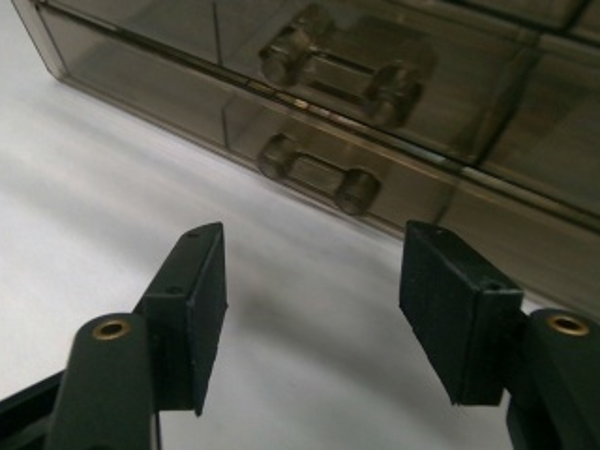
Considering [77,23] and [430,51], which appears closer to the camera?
[430,51]

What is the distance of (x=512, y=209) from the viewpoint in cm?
10.1

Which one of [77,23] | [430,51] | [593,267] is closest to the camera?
[430,51]

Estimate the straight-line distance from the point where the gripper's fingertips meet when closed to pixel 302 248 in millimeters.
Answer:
13

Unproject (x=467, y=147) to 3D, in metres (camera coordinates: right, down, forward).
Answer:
(0.038, -0.018, 0.095)

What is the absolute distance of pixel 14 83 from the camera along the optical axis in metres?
0.153

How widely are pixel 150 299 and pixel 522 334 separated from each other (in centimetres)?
6.1

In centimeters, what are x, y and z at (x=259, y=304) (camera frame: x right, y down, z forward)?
(-1.2, 2.3, 11.5)

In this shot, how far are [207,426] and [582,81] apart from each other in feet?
0.348

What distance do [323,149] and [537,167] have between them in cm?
5.2

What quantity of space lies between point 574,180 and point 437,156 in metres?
0.028

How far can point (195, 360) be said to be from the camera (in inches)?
2.67

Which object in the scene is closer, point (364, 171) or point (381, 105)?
point (381, 105)

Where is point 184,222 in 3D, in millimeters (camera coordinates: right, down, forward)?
(-36, -1, 127)

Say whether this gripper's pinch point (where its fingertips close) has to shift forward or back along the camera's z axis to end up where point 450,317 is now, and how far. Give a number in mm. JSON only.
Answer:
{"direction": "back", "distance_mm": 38}

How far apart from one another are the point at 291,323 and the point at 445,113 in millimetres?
66

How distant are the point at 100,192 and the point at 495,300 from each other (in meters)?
0.118

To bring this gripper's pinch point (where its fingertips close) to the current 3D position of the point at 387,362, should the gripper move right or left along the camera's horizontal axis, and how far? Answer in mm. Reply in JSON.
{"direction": "right", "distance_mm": 20}

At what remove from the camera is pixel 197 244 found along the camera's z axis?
81mm

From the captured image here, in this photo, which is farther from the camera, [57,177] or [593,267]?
[57,177]

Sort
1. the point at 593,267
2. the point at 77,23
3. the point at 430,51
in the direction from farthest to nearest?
the point at 77,23
the point at 593,267
the point at 430,51

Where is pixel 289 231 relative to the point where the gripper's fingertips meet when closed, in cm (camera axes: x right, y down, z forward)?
(-0.7, -0.4, 1.6)

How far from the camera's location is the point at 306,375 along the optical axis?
0.106 m

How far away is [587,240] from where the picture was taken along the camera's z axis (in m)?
0.098

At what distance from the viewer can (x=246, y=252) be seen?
12.3 centimetres

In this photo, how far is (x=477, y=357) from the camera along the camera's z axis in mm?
70

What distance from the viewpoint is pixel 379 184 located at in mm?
116
